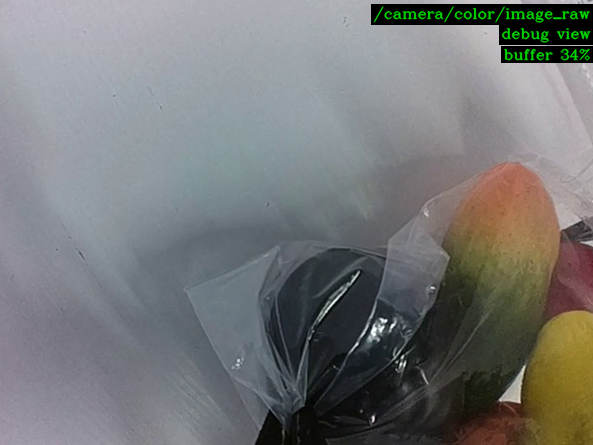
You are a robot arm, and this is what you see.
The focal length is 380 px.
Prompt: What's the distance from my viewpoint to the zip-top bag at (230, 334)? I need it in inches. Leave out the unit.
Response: 5.8

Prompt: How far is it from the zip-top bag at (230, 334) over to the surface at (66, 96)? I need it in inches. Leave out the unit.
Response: 4.8

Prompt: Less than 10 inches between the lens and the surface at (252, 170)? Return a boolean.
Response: True

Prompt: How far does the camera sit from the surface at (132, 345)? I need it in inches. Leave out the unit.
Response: 5.4

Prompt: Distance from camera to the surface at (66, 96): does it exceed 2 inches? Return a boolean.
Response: True

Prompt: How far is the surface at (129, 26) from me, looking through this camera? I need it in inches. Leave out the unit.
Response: 5.6

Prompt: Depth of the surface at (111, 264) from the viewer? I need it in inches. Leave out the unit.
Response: 5.4

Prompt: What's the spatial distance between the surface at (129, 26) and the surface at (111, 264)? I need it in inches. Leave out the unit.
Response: 4.1

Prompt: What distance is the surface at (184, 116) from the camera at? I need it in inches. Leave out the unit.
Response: 5.9

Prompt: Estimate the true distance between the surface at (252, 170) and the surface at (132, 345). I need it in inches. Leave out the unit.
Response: 3.5

